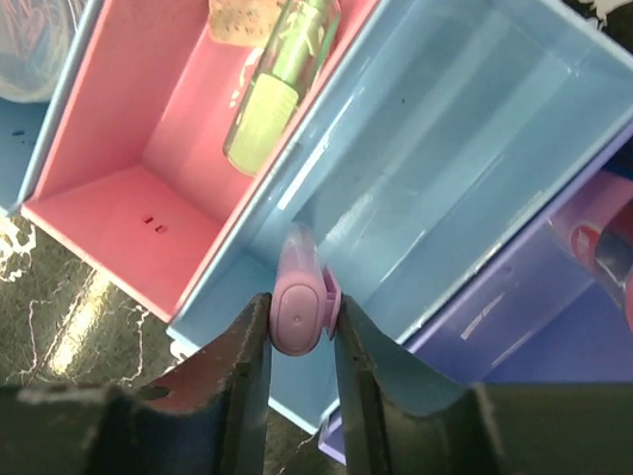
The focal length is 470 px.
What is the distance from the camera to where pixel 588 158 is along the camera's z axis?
13.2 cm

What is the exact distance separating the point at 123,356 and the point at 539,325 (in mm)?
251

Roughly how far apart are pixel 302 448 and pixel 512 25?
0.261 m

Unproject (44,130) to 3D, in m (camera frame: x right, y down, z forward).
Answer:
(-0.098, -0.039, 0.166)

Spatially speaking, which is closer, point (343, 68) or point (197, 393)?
point (197, 393)

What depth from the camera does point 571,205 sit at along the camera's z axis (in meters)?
0.156

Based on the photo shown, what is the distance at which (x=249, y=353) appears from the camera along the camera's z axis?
0.095m

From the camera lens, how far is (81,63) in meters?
0.157

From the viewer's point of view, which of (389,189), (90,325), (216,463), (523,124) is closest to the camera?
(216,463)

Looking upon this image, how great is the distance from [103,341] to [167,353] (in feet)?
0.155

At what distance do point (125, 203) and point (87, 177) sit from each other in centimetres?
2.0

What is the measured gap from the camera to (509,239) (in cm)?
14.7

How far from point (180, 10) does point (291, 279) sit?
0.426 ft

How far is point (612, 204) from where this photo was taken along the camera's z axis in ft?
0.451

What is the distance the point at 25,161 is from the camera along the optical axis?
0.204 m

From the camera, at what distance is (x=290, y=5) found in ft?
0.579

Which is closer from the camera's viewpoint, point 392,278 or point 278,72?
point 278,72

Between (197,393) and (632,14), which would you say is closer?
(197,393)

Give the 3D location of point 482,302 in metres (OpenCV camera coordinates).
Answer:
(0.081, 0.032, 0.228)

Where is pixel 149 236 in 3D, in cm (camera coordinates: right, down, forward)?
(-7.5, 0.0, 20.7)

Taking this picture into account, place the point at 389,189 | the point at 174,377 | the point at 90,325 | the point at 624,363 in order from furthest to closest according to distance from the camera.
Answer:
the point at 90,325, the point at 389,189, the point at 624,363, the point at 174,377

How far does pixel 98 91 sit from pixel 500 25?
0.156 m

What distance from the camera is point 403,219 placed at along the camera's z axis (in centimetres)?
22.2
